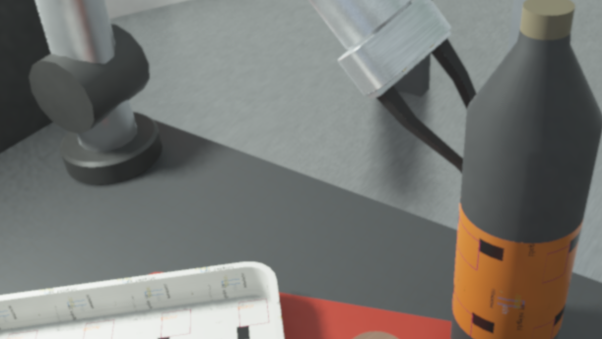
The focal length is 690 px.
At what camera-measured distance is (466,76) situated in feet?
2.033

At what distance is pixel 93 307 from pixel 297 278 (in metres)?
0.201

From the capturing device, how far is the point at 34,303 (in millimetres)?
646

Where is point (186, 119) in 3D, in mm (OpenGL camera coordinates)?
(-435, 189, -2609)

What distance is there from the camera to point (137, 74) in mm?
828

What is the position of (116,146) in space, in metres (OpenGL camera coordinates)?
(-0.228, 0.029, -0.847)

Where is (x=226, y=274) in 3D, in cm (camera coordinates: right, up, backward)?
(-7.1, -10.0, -65.3)

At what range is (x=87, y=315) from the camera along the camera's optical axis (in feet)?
2.177

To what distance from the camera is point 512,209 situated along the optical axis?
0.470m

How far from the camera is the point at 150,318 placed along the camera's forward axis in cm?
65.8

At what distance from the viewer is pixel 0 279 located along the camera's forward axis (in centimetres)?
72.4

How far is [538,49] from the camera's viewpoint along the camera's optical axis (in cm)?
42.9

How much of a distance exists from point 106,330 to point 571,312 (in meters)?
0.431

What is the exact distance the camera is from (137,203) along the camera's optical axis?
81.2 centimetres
